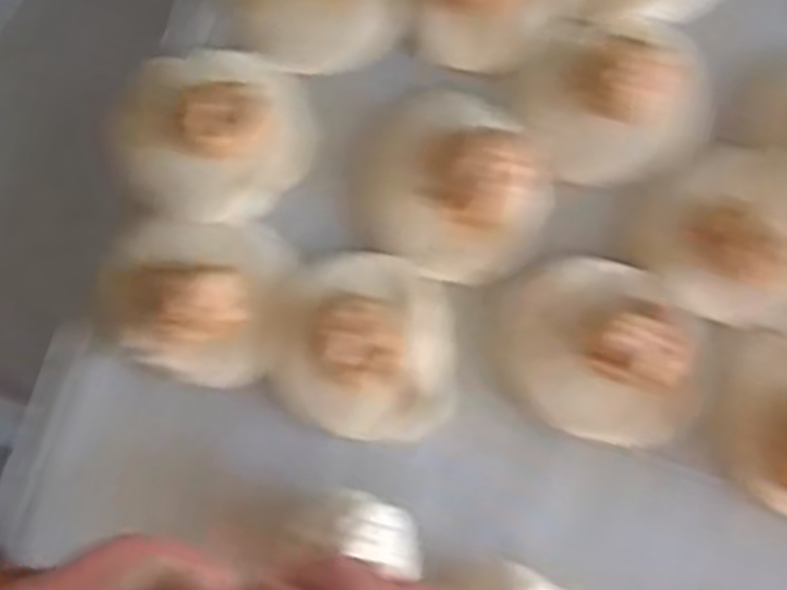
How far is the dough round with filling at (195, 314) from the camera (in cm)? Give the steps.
Edges: (98, 301), (279, 301)
Physical size ≈ 8.8 cm
Size in pixels = 279 - 98 = 181 px
Focal length ≈ 1180 px
Distance from the camera = focal length * physical size / size in pixels = 1180 * 8.8 / 181 = 57.4 cm
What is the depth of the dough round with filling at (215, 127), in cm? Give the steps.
Edges: (113, 136), (317, 136)
Physical size ≈ 10.1 cm
Size in pixels = 317 - 113 = 204 px
Distance from the camera = focal length * physical size / size in pixels = 1180 * 10.1 / 204 = 58.4 cm
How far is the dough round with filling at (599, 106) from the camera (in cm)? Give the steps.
Edges: (514, 106), (709, 106)
Physical size ≈ 9.8 cm
Size in pixels = 709 - 514 = 195 px
Distance from the camera = focal length * physical size / size in pixels = 1180 * 9.8 / 195 = 59.3 cm
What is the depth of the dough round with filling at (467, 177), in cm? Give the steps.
Edges: (371, 134), (544, 224)
Physical size ≈ 9.6 cm
Size in pixels = sqrt((544 - 371)^2 + (224 - 134)^2) = 195 px
Distance from the camera = focal length * physical size / size in pixels = 1180 * 9.6 / 195 = 58.1 cm
